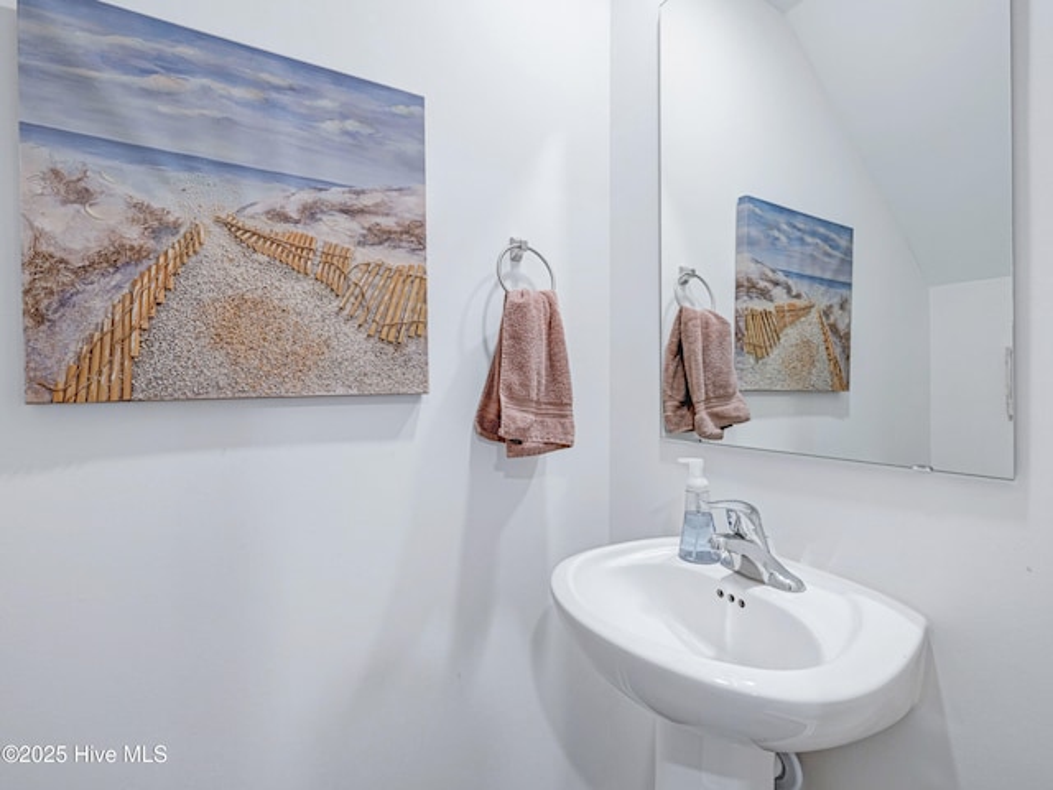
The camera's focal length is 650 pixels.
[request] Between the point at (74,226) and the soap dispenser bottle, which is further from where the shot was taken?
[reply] The soap dispenser bottle, by depth.
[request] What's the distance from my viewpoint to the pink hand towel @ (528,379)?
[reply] Close to 117.3 cm.
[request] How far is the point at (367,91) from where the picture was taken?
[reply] About 107.9 cm.
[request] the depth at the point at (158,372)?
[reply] I'd say 93.0 cm.
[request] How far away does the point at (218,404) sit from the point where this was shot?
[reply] About 99.2 cm.
